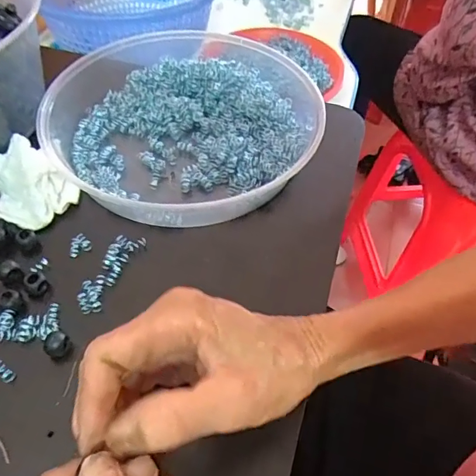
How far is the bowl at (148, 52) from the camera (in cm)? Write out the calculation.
Edge pixels: (36, 128), (325, 128)
Actual size ≈ 25.1 cm
Size in pixels = 325 − 36 = 289 px
Focal length ≈ 460 px
Depth = focal length × actual size / size in pixels = 460 × 25.1 / 289 = 40.0 cm
